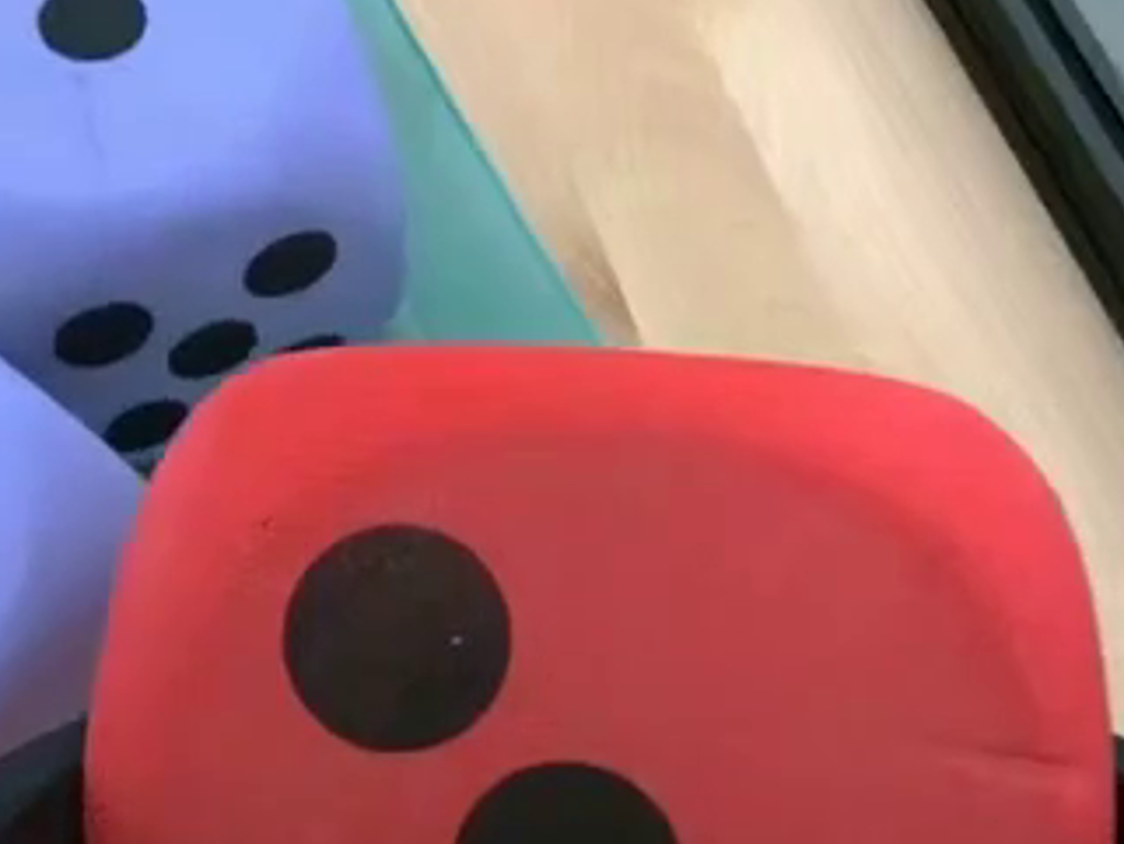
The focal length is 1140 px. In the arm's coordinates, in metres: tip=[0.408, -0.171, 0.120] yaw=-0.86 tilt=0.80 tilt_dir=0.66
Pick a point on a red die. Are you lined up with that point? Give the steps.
Red die: pixel (590, 768)
Going straight down, the gripper lands at: (560, 758)
Error right in the picture ~ -0.002 m
Error up in the picture ~ -0.009 m
Picture right, in the arm's axes = (cos(yaw), sin(yaw)) = (cos(-0.86), sin(-0.86)) = (0.652, -0.758)
Picture up, in the arm's axes = (-sin(yaw), cos(yaw)) = (0.758, 0.652)
Move = error right * picture right + error up * picture up = -0.002 * (0.652, -0.758) + (-0.009) * (0.758, 0.652) = (-0.008, -0.004) m
Goal = tip + move = (0.408, -0.171) + (-0.008, -0.004) = (0.400, -0.175) m
Distance to move = sqrt((-0.008)**2 + (-0.004)**2) = 0.009 m
Lined up (within 0.02 m)? 0.009 < 0.02, so yes
